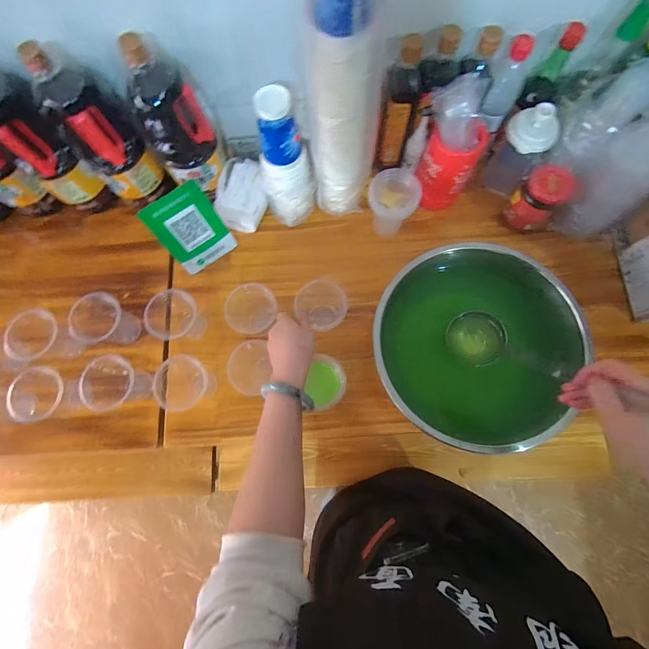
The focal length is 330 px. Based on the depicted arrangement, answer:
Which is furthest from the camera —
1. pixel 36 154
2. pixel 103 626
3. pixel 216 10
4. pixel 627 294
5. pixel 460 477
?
pixel 103 626

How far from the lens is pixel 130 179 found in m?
0.60

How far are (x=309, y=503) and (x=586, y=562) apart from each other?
0.96 meters

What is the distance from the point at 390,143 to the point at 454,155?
0.12 metres

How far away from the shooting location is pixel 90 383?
601 mm

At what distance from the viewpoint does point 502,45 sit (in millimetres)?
498

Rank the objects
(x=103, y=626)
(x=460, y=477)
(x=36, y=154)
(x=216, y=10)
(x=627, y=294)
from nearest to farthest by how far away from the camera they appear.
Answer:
(x=216, y=10) < (x=36, y=154) < (x=627, y=294) < (x=460, y=477) < (x=103, y=626)

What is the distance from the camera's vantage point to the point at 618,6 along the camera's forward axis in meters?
0.47

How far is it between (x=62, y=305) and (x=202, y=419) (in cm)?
35.0

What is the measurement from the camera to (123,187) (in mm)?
605

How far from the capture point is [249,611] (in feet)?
0.79

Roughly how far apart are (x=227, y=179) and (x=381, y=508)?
0.65 m

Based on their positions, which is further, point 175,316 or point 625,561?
point 625,561

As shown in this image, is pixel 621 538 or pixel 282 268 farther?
pixel 621 538

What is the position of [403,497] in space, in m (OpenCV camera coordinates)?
(0.130, 0.283, 0.534)

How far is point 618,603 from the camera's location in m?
1.08

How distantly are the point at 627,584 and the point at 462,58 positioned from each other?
1.59m

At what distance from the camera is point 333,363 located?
509 millimetres

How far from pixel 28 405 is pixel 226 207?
48.3 cm

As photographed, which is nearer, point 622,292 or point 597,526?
point 622,292

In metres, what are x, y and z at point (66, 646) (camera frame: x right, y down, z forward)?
(-0.833, 1.041, 1.056)

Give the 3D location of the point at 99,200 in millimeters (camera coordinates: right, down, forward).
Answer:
(-448, -247, 652)

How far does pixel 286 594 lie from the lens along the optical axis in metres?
0.27
